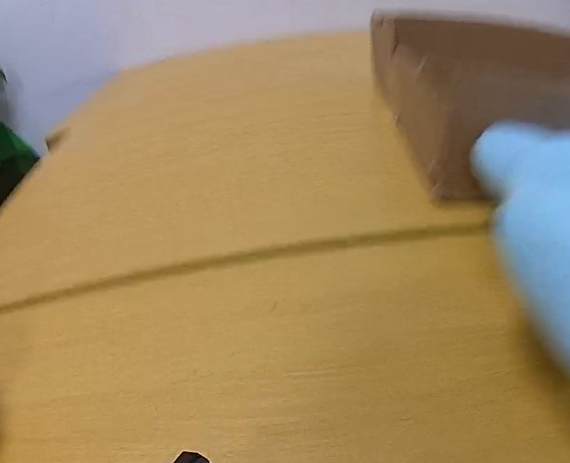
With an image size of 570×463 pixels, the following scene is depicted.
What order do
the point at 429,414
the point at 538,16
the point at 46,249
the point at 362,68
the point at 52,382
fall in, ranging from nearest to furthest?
the point at 429,414, the point at 52,382, the point at 46,249, the point at 362,68, the point at 538,16

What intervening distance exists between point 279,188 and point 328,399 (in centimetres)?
18.9

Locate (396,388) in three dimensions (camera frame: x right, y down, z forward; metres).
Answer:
(0.049, 0.071, 0.184)

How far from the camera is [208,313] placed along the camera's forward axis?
244 mm

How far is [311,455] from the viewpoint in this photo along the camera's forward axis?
0.534 ft

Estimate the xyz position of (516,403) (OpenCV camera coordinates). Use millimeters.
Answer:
(102, 75, 164)

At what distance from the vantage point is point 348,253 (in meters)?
0.27

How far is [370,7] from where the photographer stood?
87.6cm

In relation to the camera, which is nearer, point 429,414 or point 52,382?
point 429,414

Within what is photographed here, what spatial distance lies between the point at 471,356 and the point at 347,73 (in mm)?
499

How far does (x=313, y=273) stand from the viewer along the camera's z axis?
258mm

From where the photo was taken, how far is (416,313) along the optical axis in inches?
8.67

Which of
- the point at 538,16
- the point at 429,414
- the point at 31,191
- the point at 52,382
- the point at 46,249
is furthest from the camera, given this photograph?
the point at 538,16

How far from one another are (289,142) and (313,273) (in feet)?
0.61

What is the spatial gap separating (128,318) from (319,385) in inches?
5.03

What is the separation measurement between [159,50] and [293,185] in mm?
761

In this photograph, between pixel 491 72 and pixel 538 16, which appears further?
pixel 538 16

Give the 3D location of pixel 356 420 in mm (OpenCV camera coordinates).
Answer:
(29, 81, 174)

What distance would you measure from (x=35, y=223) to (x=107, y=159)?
0.387 feet

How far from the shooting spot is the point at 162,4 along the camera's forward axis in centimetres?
86.0

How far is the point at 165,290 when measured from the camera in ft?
0.87

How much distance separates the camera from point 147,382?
20.9 cm
